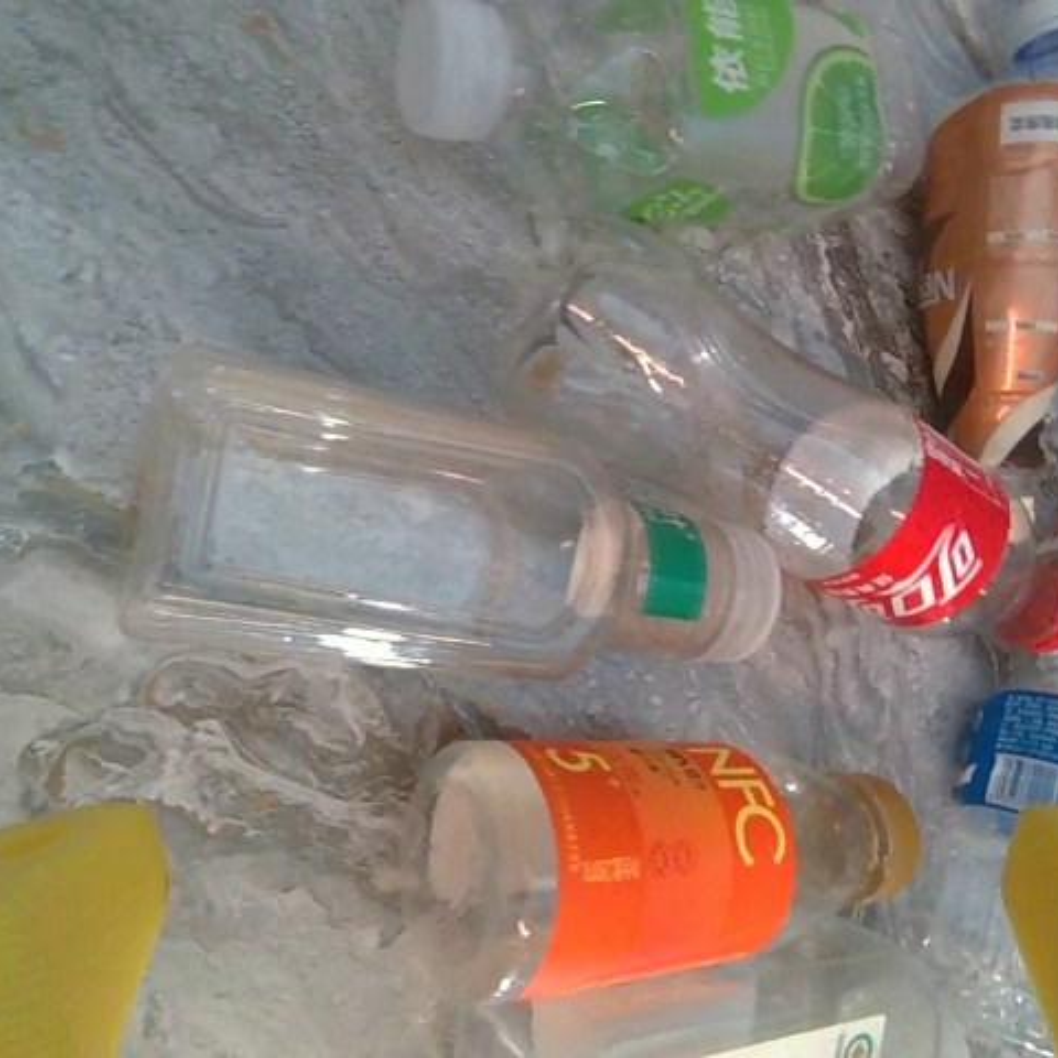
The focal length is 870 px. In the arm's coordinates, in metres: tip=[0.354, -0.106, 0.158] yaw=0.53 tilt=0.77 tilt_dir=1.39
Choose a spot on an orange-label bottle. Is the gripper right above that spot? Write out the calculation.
Orange-label bottle: pixel (675, 832)
Where the gripper would land: (275, 725)
Offset right in the image ≈ 0.079 m
Offset up in the image ≈ -0.024 m
Image right, in the arm's axes = (cos(yaw), sin(yaw)) = (cos(0.53), sin(0.53)) = (0.863, 0.506)
Image up, in the arm's axes = (-sin(yaw), cos(yaw)) = (-0.506, 0.863)
Move = offset right · image right + offset up · image up = 0.079 · (0.863, 0.506) + (-0.024) · (-0.506, 0.863) = (0.080, 0.019) m
New position = tip + move = (0.354, -0.106) + (0.080, 0.019) = (0.434, -0.087) m
Distance to move = √(0.080² + 0.019²) = 0.082 m
Lined up (within 0.02 m)? 0.082 ≥ 0.02, so no
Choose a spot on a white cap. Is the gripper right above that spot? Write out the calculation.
White cap: pixel (455, 67)
Where the gripper would land: (275, 725)
Offset right in the image ≈ 0.025 m
Offset up in the image ≈ 0.156 m
Image right, in the arm's axes = (cos(yaw), sin(yaw)) = (cos(0.53), sin(0.53)) = (0.863, 0.506)
Image up, in the arm's axes = (-sin(yaw), cos(yaw)) = (-0.506, 0.863)
Move = offset right · image right + offset up · image up = 0.025 · (0.863, 0.506) + 0.156 · (-0.506, 0.863) = (-0.057, 0.147) m
New position = tip + move = (0.354, -0.106) + (-0.057, 0.147) = (0.297, 0.041) m
Distance to move = √((-0.057)² + 0.147²) = 0.158 m
Lined up (within 0.02 m)? 0.158 ≥ 0.02, so no
